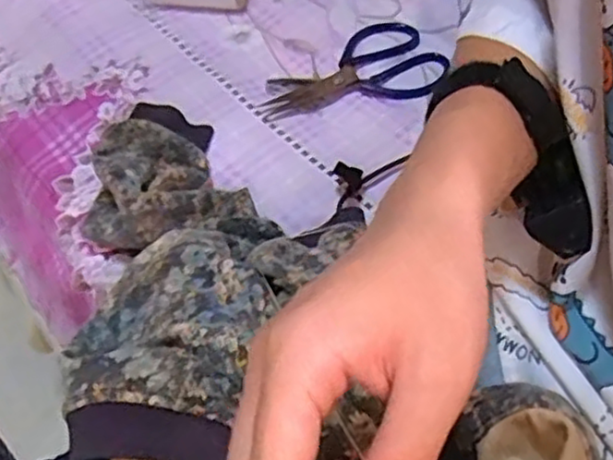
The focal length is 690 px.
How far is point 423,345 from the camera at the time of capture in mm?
227

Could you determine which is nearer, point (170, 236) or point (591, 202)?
point (591, 202)

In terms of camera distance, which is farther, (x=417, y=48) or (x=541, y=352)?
(x=417, y=48)

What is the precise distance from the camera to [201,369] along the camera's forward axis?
0.364 metres

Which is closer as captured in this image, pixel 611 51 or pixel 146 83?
pixel 611 51

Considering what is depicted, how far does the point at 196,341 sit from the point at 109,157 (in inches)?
9.47

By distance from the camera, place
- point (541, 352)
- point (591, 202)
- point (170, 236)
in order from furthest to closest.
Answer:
point (170, 236) → point (541, 352) → point (591, 202)

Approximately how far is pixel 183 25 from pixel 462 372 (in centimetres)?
60.5

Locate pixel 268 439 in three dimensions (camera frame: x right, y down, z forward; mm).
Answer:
(-11, 62, 215)

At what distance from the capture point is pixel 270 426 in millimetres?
216

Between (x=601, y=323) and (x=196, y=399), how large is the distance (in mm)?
217

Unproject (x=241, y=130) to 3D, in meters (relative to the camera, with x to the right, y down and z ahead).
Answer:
(-0.060, -0.093, 0.645)

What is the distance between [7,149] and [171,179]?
21.9 cm

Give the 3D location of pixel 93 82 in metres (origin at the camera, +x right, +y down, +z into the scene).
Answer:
(-0.213, -0.148, 0.697)

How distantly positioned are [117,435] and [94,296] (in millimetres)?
253

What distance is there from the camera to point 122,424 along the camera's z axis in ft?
1.198

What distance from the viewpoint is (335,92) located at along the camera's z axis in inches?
26.32

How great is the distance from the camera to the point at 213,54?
2.338 ft

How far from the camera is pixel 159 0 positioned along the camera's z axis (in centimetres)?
74.1

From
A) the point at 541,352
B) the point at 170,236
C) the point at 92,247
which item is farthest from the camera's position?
the point at 92,247

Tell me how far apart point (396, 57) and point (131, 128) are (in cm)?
27.8

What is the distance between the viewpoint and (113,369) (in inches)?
14.97

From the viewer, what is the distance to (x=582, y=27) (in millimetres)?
316
